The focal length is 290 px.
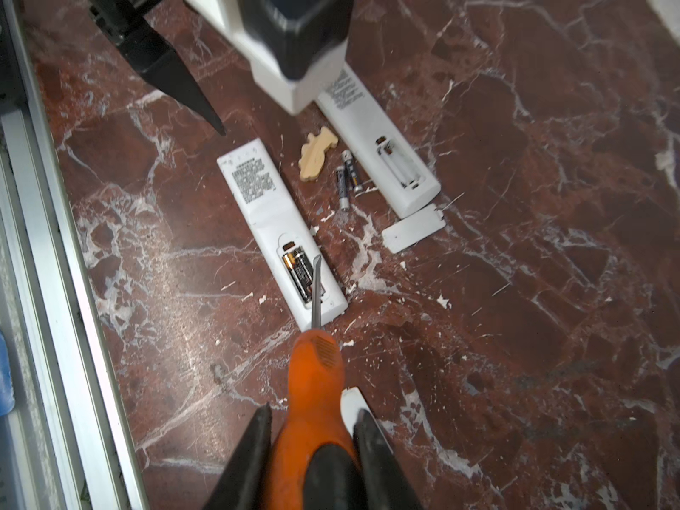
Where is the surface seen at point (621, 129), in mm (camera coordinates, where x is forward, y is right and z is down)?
(357, 307, -130)

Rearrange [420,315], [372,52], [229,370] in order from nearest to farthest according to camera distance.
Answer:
[229,370], [420,315], [372,52]

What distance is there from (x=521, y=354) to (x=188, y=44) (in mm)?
466

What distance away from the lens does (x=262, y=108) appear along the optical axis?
0.309 m

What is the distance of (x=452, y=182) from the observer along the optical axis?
319 mm

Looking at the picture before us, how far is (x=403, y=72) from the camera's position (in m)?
0.338

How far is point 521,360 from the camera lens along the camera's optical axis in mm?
293

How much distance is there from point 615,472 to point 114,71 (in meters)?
0.620

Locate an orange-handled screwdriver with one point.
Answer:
[315,379]

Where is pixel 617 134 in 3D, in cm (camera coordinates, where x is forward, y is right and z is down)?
(35.6, 30.2, -12.5)

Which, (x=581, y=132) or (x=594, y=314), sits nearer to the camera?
(x=594, y=314)

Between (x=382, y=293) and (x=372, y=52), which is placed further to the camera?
(x=372, y=52)

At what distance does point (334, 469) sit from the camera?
2.65 inches

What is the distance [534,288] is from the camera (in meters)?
0.309

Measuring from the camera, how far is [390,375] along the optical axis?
0.274m

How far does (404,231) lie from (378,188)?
51 mm

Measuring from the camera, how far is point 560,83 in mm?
360

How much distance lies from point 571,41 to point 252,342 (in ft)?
1.586
